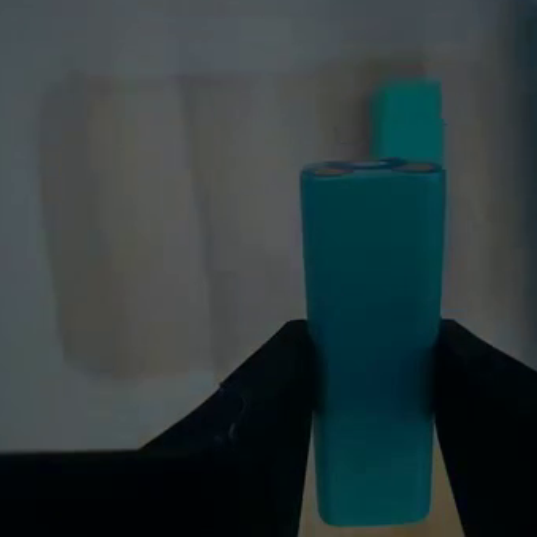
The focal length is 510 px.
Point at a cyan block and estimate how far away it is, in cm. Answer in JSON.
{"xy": [373, 284], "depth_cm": 8.2}
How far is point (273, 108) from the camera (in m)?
0.19
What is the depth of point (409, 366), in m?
0.09
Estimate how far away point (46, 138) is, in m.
0.18
